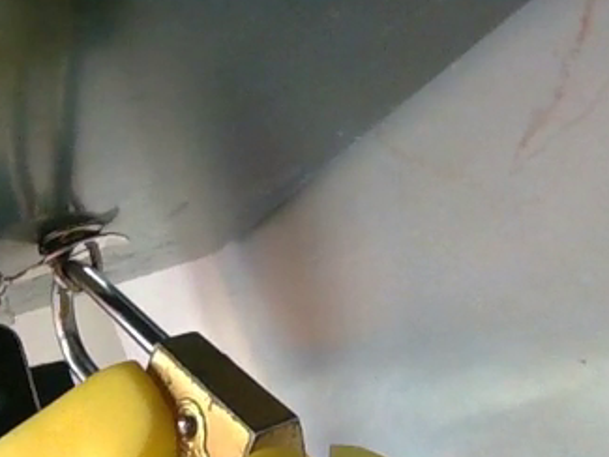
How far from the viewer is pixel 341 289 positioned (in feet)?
0.649

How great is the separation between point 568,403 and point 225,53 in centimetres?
8.5

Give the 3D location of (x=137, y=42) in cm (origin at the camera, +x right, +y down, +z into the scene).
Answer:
(-1.8, -2.0, 7.7)

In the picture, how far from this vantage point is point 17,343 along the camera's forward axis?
0.662 feet

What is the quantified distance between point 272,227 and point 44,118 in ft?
0.467

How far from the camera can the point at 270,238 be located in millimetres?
233

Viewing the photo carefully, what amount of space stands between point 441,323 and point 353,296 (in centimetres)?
4.0

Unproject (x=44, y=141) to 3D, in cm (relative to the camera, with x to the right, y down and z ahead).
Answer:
(-3.4, -1.1, 9.7)

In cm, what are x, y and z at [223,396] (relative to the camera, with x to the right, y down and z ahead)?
(-1.1, 2.3, 10.2)

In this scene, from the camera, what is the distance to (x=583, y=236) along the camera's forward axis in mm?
110

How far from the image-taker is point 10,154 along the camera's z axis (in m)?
0.098

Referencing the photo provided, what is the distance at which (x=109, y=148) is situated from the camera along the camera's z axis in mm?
108

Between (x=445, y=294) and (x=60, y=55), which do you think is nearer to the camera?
(x=60, y=55)

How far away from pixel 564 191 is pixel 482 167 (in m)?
0.019

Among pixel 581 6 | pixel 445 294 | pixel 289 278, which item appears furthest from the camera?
pixel 289 278

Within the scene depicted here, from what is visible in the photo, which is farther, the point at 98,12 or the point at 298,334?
the point at 298,334

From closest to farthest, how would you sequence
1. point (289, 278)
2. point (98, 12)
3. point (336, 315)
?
point (98, 12) → point (336, 315) → point (289, 278)

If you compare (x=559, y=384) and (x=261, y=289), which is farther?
(x=261, y=289)

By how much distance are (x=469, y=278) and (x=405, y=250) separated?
2.2 cm

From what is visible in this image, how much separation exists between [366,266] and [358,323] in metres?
0.022

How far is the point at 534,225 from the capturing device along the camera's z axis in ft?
0.392

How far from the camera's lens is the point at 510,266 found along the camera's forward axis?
0.129 meters

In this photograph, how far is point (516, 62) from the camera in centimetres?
11.0
